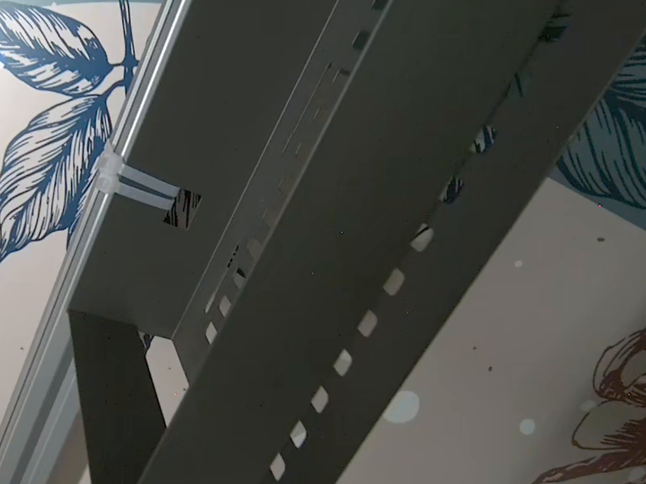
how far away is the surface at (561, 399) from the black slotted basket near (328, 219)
About 317 mm

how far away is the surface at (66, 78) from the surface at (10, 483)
About 211 mm

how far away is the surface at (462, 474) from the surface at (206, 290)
About 238 mm

